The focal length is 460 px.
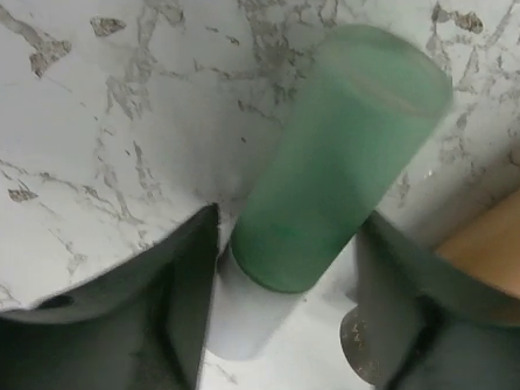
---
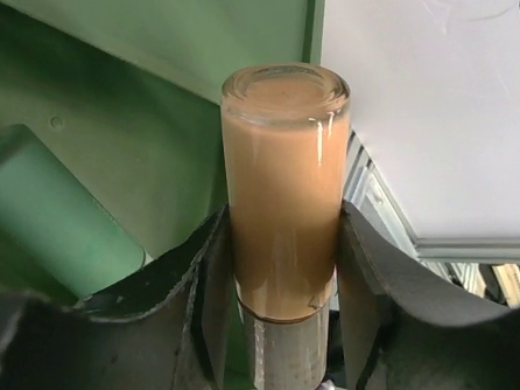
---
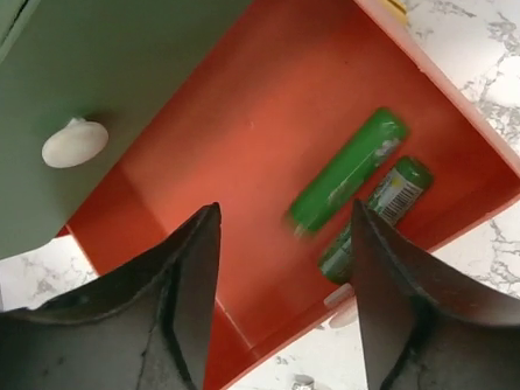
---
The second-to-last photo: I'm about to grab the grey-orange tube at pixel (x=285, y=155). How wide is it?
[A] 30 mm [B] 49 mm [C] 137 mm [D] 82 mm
A
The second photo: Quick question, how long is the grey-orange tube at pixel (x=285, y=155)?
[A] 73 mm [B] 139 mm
A
